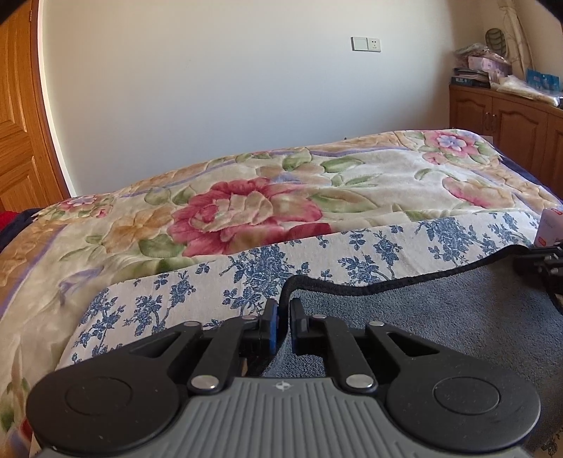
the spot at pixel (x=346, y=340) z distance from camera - 3 inches.
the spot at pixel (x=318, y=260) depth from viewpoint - 11 inches.
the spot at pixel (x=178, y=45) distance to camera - 38 inches.
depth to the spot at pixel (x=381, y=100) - 49 inches.
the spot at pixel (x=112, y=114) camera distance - 43 inches.
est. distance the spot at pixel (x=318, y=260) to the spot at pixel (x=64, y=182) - 68 inches.
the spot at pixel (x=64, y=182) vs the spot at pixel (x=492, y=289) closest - The spot at pixel (x=492, y=289).
